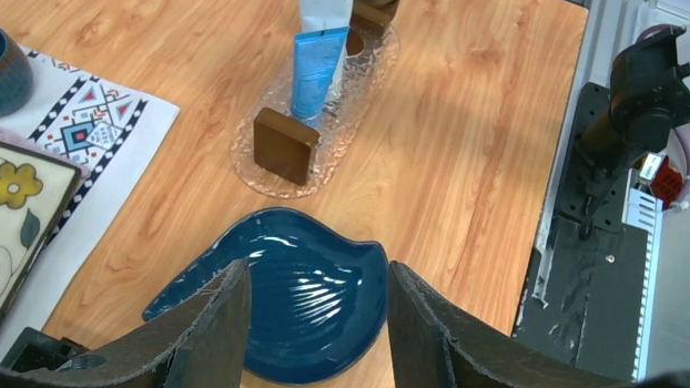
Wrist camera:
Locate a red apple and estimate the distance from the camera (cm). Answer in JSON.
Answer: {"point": null, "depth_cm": null}
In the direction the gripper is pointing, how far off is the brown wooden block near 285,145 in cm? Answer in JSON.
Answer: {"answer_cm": 24.8}
